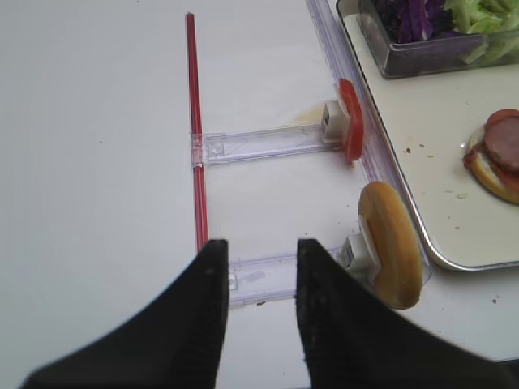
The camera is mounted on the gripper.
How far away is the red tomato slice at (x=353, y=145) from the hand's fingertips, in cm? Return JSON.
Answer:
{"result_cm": 25.7}
